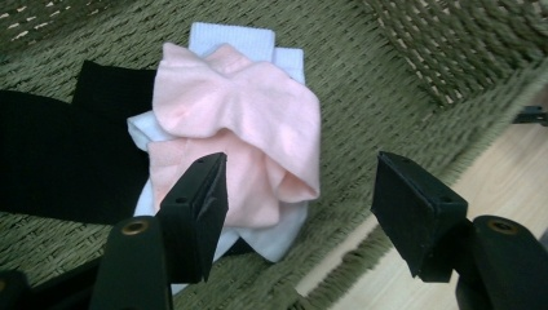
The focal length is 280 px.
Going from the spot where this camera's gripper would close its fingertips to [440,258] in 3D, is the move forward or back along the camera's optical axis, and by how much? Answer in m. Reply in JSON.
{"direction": "back", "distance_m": 0.041}

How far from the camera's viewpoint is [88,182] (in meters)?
0.193

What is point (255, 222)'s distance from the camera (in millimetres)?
191

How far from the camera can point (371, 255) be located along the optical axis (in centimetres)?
13.0

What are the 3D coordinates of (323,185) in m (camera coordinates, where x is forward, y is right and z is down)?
(0.241, 0.042, 0.026)

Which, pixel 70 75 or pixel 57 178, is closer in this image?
pixel 57 178

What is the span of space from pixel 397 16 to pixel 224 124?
200 millimetres

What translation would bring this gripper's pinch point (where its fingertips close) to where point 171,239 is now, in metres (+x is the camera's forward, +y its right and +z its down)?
(-0.044, -0.035, 0.014)

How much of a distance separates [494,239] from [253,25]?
0.808 ft

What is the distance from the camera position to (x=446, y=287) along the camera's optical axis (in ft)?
0.842

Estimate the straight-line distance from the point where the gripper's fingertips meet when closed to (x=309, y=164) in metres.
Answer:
0.079

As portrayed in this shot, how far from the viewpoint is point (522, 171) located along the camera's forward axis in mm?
298

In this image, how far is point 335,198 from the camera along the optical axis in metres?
0.242

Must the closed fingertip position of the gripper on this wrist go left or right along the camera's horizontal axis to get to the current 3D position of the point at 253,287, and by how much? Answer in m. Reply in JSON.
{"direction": "left", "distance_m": 0.023}

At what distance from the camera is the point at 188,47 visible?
238 mm

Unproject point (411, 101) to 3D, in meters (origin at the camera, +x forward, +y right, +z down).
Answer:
(0.277, 0.136, -0.053)

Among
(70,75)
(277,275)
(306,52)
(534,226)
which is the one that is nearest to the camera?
(277,275)

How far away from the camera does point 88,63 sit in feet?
0.678

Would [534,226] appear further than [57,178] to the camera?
Yes

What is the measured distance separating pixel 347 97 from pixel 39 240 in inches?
10.46

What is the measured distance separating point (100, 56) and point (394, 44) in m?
0.267

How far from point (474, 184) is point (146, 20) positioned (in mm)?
345

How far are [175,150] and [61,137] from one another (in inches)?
3.20

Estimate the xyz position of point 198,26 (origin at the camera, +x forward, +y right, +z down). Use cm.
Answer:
(22.9, -6.2, -10.6)

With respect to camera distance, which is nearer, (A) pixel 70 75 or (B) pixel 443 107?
(A) pixel 70 75

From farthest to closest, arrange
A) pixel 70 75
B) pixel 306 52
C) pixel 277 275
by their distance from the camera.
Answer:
pixel 306 52 > pixel 70 75 > pixel 277 275

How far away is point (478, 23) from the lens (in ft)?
0.693
